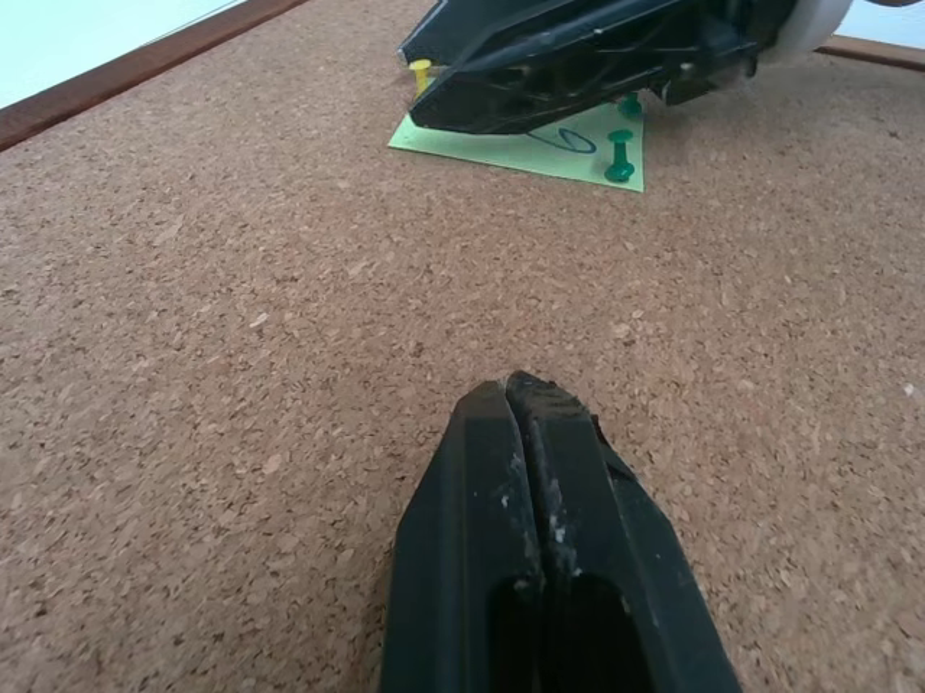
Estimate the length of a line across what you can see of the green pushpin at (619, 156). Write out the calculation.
Actual size: about 1.5 cm
Edge pixels: (619, 130), (619, 182)
Size in the image = 182 - 130 = 52 px
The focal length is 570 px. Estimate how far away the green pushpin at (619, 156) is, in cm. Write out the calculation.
Distance from the camera = focal length * actual size / size in the image = 570 * 1.5 / 52 = 16.4 cm
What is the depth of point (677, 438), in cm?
10.7
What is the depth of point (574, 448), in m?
0.07
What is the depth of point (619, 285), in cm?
13.5
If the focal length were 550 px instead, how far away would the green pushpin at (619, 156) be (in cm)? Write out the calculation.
Distance from the camera = focal length * actual size / size in the image = 550 * 1.5 / 52 = 15.9 cm
